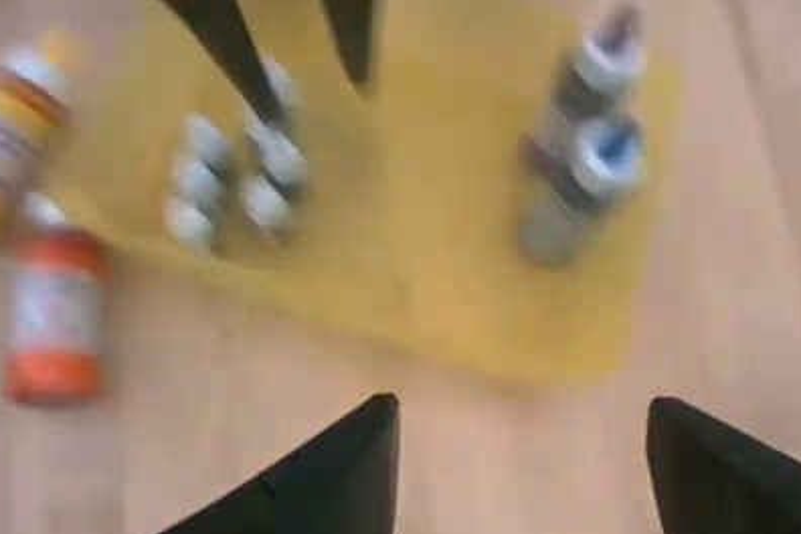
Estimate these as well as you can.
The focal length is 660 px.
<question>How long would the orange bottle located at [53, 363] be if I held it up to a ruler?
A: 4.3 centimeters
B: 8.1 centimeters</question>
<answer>B: 8.1 centimeters</answer>
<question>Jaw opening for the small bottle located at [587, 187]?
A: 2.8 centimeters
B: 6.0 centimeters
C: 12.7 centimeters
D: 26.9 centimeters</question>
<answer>A: 2.8 centimeters</answer>
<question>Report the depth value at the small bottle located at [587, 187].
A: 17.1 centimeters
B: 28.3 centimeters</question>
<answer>B: 28.3 centimeters</answer>
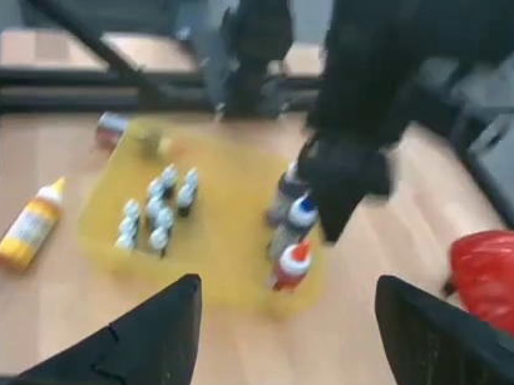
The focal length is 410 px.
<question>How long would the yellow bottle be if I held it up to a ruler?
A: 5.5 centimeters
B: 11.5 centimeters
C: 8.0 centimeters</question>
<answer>B: 11.5 centimeters</answer>
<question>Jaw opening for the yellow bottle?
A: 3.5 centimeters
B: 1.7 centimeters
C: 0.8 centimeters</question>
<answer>A: 3.5 centimeters</answer>
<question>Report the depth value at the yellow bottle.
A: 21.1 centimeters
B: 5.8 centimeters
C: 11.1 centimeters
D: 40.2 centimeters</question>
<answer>D: 40.2 centimeters</answer>
